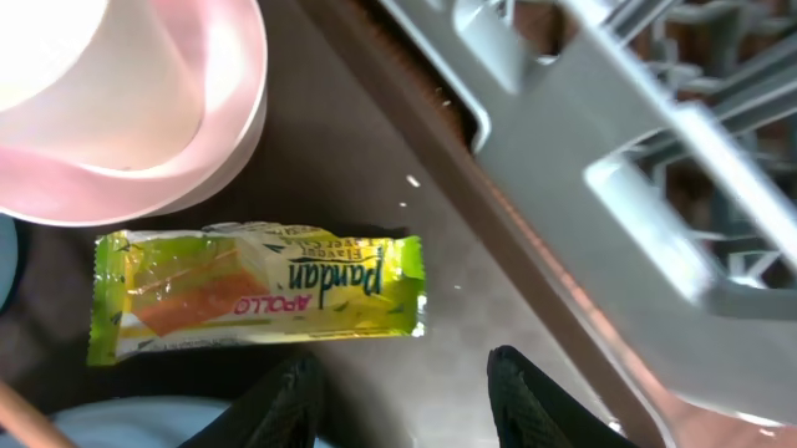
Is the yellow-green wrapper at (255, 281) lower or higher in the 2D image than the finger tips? higher
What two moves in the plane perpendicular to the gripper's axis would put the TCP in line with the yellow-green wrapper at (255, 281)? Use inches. 2.4 inches to the left / 1.0 inches down
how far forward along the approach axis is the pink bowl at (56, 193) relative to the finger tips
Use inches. roughly 2.5 inches
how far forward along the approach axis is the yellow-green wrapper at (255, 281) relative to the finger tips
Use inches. roughly 2.8 inches
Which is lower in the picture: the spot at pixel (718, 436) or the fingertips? the spot at pixel (718, 436)
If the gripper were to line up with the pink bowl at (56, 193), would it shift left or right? left
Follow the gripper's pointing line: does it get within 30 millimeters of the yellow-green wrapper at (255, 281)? no
